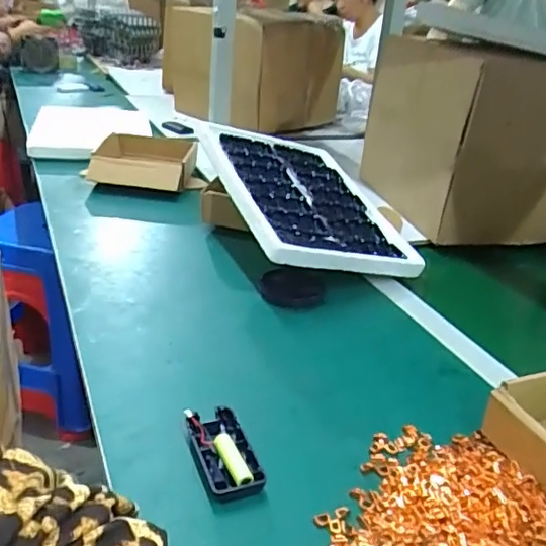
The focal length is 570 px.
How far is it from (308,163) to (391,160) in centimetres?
20.4

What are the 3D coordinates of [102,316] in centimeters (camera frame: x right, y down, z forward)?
(-19.6, 5.1, 65.6)

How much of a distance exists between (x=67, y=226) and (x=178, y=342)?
0.365 m

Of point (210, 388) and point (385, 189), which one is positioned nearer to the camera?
point (210, 388)

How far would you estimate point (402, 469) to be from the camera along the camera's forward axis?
47.9cm

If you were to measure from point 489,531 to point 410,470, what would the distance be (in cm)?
7.5

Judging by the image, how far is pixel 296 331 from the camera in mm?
651

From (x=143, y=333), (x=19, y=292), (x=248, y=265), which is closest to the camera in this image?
(x=143, y=333)

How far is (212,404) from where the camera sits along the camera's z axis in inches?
20.64

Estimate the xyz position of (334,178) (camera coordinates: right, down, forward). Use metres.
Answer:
(0.101, -0.157, 0.948)

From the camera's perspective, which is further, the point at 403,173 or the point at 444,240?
the point at 403,173

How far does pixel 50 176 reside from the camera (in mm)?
1058

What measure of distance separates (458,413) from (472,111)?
43.8 centimetres

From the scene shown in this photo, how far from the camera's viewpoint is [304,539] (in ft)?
1.373

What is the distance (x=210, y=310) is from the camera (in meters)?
0.673

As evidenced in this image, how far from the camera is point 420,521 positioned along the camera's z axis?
1.418 ft

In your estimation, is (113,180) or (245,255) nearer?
(245,255)

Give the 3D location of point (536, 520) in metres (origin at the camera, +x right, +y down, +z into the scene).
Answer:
(0.203, 0.190, 0.440)

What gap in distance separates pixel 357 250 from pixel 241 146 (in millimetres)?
273

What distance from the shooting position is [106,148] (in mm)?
1097

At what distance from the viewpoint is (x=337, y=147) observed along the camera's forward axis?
1.447m

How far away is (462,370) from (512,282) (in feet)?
1.191

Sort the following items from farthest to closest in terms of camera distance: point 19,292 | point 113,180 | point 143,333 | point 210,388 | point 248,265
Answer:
point 19,292 → point 113,180 → point 248,265 → point 143,333 → point 210,388
